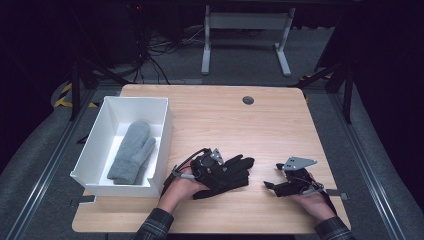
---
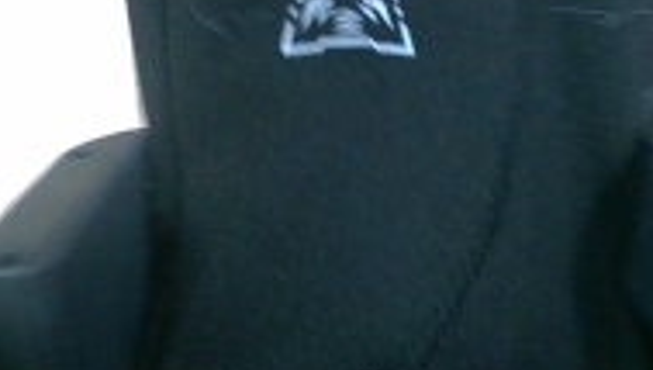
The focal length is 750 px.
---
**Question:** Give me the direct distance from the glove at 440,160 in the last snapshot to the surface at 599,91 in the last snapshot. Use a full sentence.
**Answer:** The straight-line distance between the glove at 440,160 in the last snapshot and the surface at 599,91 in the last snapshot is 0.029 m.

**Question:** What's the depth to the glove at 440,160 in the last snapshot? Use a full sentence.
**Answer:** The depth at the glove at 440,160 in the last snapshot is 0.109 m.

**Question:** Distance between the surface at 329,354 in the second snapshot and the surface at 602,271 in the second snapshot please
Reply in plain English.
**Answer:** Straight-line distance, the surface at 329,354 in the second snapshot to the surface at 602,271 in the second snapshot: 0.043 m.

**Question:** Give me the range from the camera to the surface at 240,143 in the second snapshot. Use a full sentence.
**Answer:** The surface at 240,143 in the second snapshot is at a depth of 0.109 m.

